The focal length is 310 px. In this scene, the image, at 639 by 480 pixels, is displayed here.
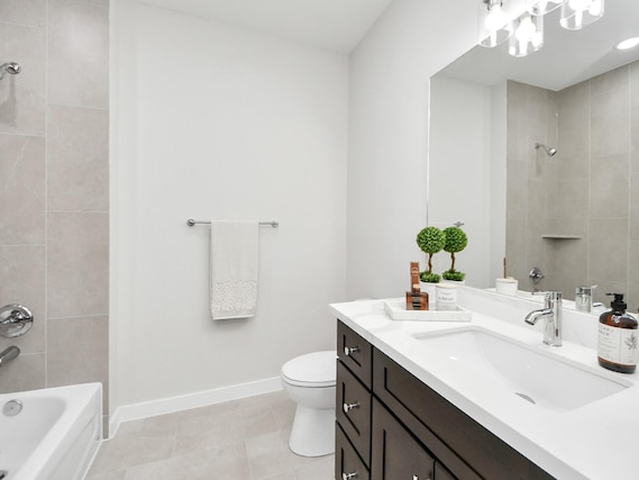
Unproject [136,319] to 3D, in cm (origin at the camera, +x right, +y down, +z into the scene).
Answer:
(-114, 50, 200)

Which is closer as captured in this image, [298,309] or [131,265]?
[131,265]

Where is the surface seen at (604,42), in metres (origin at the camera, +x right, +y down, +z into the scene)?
(0.85, -0.59, 0.90)

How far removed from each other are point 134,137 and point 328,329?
6.11 feet

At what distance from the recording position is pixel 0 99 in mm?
1594

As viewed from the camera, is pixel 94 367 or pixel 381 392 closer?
pixel 381 392

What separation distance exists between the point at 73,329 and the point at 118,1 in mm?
1902

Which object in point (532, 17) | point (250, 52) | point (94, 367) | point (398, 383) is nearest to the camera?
point (398, 383)

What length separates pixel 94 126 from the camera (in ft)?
5.72

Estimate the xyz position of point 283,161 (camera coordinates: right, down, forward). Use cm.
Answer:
(-26, -57, 229)

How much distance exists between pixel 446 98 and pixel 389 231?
2.54 ft

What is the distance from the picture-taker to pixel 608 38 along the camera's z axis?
89 centimetres

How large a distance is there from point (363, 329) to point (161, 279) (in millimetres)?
1512

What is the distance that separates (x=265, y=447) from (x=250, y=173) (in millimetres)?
1673

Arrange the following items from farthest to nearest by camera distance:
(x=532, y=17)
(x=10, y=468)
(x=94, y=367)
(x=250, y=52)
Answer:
(x=250, y=52), (x=94, y=367), (x=10, y=468), (x=532, y=17)

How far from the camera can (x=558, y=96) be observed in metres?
1.01

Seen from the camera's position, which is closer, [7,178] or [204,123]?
[7,178]

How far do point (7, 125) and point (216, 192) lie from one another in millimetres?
1032

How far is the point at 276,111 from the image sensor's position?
2270 millimetres

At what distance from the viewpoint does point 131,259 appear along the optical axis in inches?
77.5

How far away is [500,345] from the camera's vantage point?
0.99 metres

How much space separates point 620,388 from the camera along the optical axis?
0.69 metres

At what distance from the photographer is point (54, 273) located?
5.56 feet
